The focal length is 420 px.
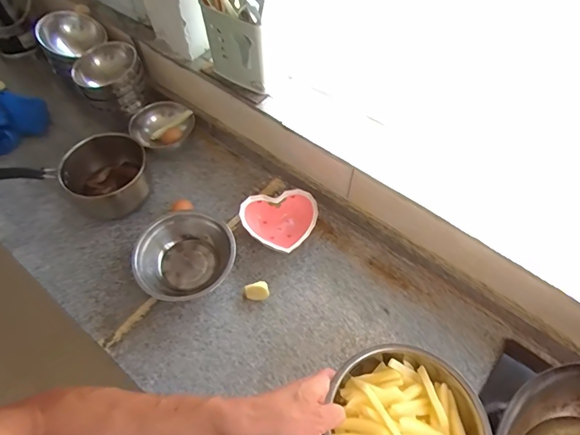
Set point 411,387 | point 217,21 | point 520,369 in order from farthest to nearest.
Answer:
1. point 217,21
2. point 520,369
3. point 411,387

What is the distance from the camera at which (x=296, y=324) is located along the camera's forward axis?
0.743 m

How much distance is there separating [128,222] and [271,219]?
297 mm

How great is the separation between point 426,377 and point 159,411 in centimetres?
31.4

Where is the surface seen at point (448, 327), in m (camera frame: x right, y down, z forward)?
(0.273, 0.189, 0.726)

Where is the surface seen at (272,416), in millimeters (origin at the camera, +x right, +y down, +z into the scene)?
(-18, 198, 415)

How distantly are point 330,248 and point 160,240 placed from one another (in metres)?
0.330

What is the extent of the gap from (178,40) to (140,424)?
0.749 meters

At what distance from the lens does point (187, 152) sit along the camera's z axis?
92.8cm

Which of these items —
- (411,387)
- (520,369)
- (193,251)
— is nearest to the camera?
(411,387)

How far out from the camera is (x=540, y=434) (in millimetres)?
581

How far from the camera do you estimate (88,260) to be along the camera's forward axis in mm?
816

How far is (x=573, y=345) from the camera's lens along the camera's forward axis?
2.253 ft

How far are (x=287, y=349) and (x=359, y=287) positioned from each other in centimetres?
17.4

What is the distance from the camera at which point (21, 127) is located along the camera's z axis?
0.973m

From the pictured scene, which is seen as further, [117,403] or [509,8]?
[509,8]

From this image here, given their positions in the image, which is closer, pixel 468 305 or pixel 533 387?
pixel 533 387

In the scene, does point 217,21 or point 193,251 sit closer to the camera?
point 217,21

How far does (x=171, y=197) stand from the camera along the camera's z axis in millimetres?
888

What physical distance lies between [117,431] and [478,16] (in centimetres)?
64.0

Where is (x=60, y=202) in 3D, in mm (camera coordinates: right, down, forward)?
(-516, -34, 924)

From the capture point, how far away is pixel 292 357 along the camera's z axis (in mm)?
711

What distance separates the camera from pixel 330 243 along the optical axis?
2.704 ft
